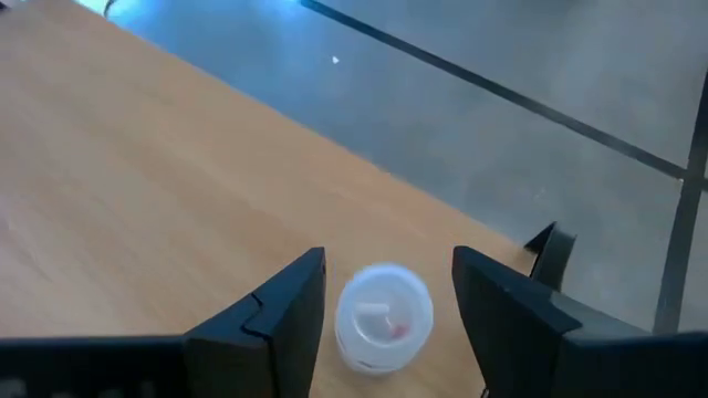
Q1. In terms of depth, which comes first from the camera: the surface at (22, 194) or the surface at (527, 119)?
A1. the surface at (22, 194)

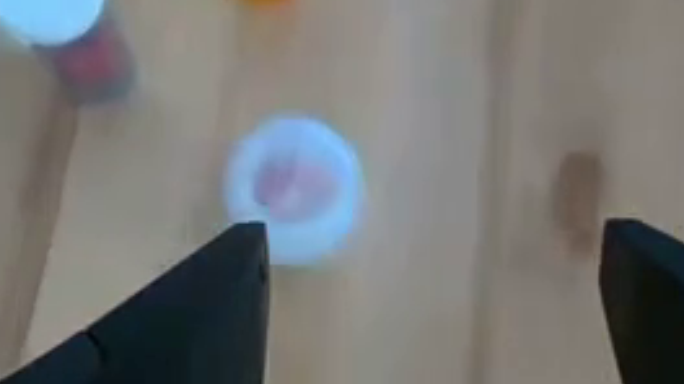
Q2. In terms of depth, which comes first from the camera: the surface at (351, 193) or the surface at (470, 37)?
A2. the surface at (351, 193)

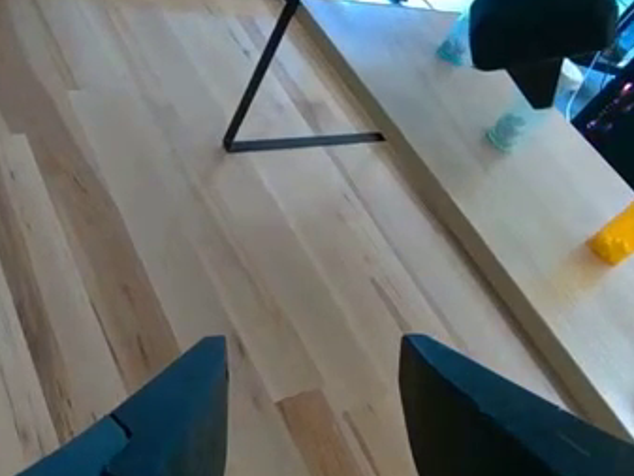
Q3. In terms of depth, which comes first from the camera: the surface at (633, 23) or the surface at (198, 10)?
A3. the surface at (198, 10)

